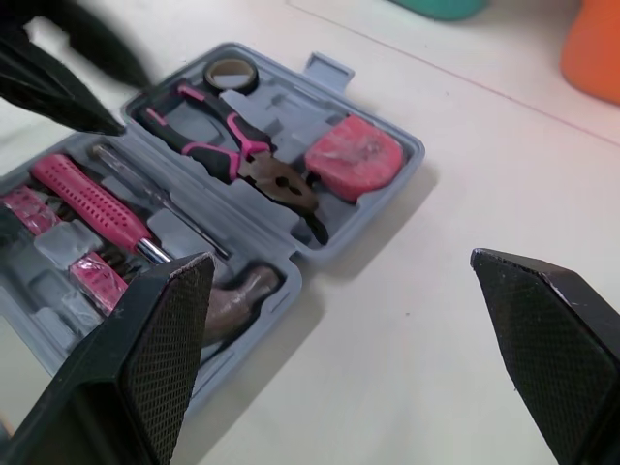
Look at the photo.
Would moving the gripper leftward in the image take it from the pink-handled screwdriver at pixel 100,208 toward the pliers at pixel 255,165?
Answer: no
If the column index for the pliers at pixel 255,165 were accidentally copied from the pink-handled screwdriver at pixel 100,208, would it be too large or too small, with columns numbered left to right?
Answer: too small
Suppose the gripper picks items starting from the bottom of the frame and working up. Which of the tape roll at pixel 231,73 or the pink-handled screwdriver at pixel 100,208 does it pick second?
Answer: the tape roll
